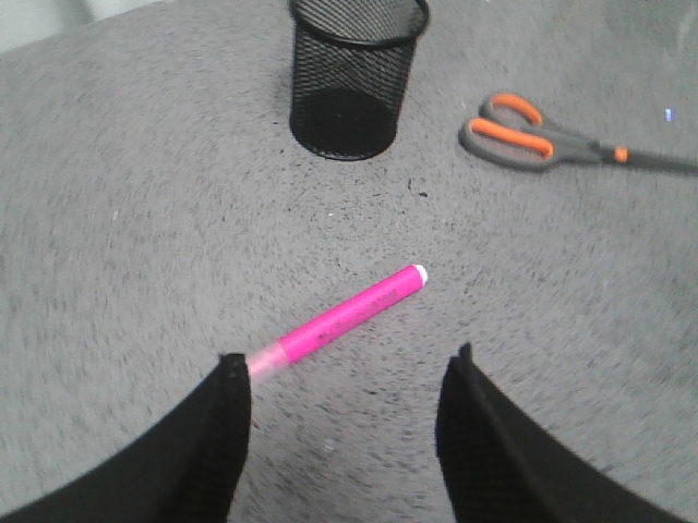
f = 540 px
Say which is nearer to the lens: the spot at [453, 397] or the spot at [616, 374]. The spot at [453, 397] is closest.
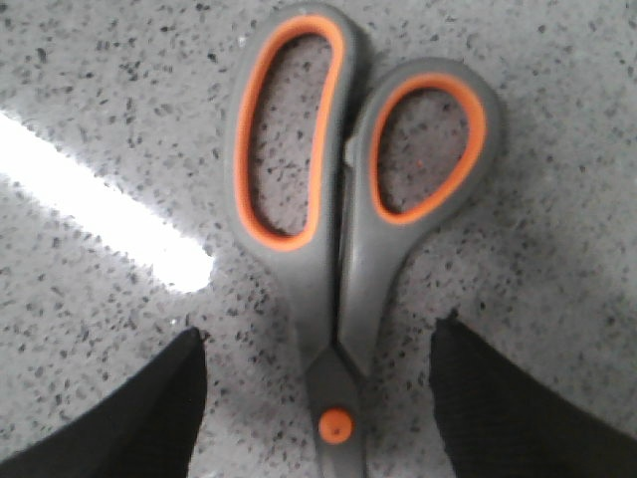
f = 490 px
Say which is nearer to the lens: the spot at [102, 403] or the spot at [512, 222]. The spot at [102, 403] is closest.
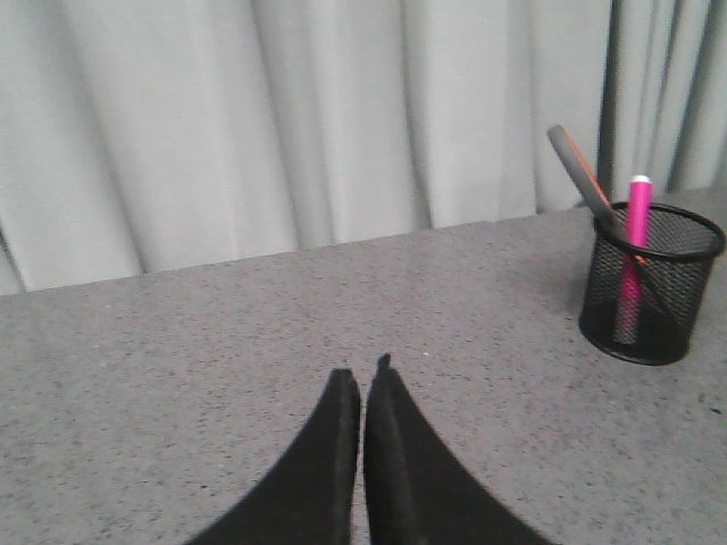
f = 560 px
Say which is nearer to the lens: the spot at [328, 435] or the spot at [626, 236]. The spot at [328, 435] is closest.
